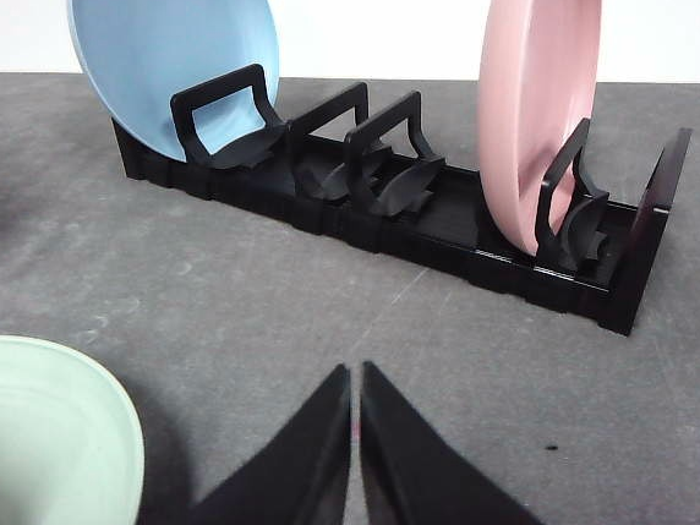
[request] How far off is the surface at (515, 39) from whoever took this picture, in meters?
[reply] 0.238 meters
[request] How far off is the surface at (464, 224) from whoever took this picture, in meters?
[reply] 0.397 meters
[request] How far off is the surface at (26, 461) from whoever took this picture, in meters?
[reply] 0.241 meters
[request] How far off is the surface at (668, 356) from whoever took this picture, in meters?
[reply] 0.291 meters
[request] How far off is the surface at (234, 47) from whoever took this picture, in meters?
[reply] 0.496 meters
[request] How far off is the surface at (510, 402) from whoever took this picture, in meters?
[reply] 0.269 meters
